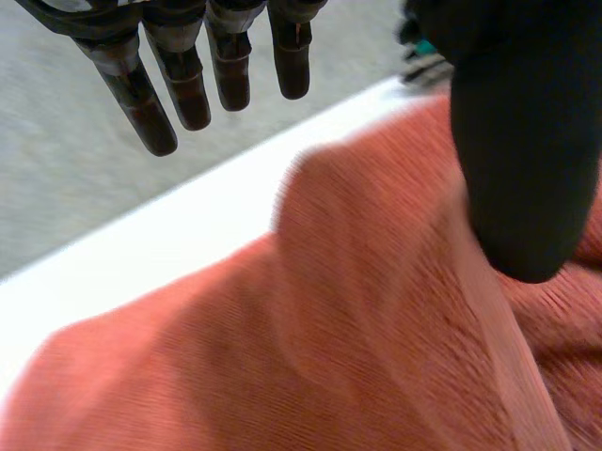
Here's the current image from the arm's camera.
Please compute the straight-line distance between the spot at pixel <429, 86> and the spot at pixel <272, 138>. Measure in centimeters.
Around 31.5 cm

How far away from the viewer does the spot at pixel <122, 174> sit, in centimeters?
Around 62.1 cm

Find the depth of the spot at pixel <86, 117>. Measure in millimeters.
Around 576 mm

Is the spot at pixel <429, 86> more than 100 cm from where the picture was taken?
Nope

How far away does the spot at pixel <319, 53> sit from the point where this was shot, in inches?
Around 31.2 in

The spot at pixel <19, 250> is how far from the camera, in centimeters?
Around 56.0 cm

